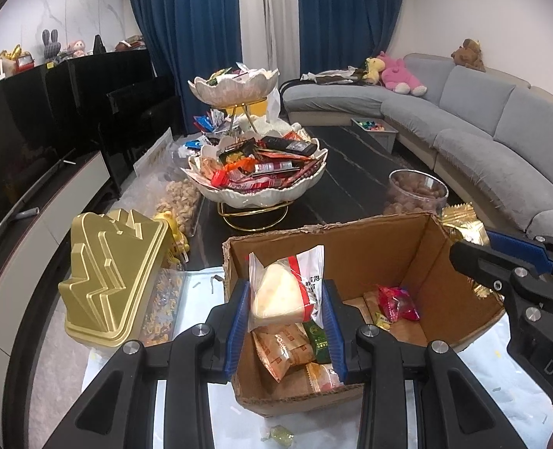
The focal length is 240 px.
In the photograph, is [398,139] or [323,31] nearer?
[398,139]

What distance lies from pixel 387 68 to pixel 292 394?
8.356 ft

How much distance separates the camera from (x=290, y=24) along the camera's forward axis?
176.2 cm

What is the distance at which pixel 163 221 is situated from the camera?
1.083 feet

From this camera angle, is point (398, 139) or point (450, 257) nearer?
point (450, 257)

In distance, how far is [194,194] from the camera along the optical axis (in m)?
0.54

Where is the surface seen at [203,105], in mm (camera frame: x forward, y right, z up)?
(2155, -756, 1219)

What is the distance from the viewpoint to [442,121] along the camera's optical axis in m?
1.03

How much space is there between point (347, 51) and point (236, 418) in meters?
2.79

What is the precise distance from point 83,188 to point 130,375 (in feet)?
4.84

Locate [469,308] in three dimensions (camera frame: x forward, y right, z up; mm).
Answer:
(175, 198, -87)

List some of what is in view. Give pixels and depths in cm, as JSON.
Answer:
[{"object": "two-tier shell bowl stand", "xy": [264, 195], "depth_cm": 36.3}, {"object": "red candy bag", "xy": [397, 303], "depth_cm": 25.9}, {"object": "gold ridged box lid", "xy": [109, 275], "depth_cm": 21.7}, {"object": "green packet", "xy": [318, 340], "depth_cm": 23.6}, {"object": "white cake", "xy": [278, 293], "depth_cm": 11.4}, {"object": "open cardboard box", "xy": [434, 256], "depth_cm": 23.6}]

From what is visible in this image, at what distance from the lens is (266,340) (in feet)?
0.78

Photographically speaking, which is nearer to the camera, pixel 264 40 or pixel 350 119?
pixel 350 119

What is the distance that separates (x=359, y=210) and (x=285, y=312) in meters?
0.42

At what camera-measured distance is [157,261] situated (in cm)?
28.1

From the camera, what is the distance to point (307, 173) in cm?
41.8

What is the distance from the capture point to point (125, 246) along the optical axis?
24.8cm
